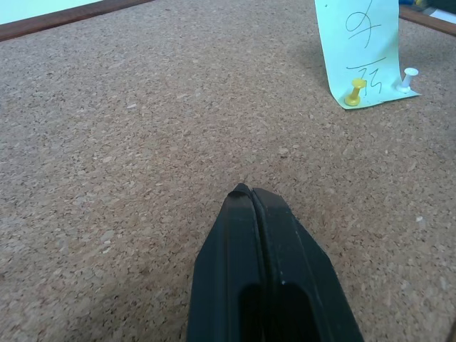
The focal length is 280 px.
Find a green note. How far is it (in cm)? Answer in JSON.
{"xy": [360, 43], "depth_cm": 15.2}
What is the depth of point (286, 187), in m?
0.111
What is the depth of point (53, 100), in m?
0.137
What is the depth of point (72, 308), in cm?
7.9
